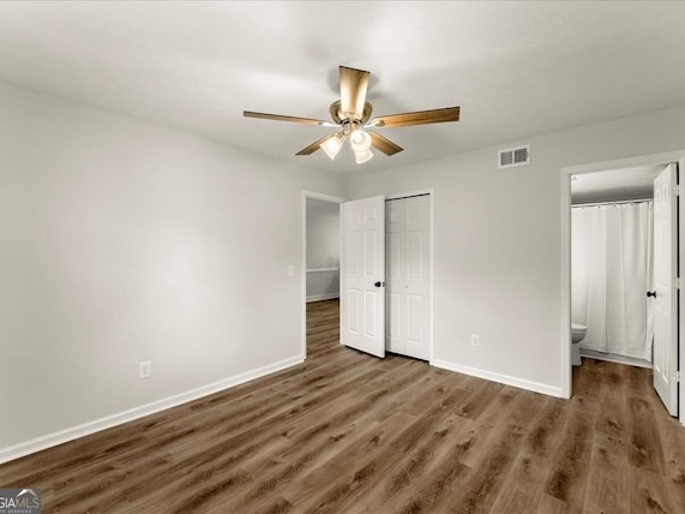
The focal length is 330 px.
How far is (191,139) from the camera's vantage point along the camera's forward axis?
3083 millimetres

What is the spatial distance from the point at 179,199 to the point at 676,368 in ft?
14.4

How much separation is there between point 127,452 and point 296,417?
1184 millimetres

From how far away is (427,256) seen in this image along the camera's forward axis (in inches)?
160

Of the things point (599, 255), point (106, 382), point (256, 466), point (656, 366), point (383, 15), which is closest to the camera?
point (383, 15)

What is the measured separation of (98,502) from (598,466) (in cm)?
294

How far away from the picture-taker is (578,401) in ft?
9.53

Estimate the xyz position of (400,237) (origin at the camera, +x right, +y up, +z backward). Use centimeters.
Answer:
(78, 26, -437)

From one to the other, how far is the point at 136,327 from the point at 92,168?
1.29 m

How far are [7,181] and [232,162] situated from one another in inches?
66.1

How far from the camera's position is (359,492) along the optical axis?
1.84 meters

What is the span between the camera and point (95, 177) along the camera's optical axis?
2.54 metres

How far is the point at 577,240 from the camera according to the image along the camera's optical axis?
15.0 ft

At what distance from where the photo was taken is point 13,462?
2139 mm

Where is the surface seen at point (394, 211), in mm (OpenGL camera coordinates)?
(703, 607, -4402)

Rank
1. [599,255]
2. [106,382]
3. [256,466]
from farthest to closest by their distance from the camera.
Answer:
[599,255] → [106,382] → [256,466]

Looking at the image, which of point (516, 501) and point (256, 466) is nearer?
point (516, 501)

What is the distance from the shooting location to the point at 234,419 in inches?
106

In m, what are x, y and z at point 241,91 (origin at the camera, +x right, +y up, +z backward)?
(-0.69, 1.14, -2.27)

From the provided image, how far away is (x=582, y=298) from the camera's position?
4.48 meters

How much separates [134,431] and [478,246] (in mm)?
3541

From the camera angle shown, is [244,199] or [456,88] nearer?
[456,88]

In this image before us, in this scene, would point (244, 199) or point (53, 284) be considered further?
point (244, 199)
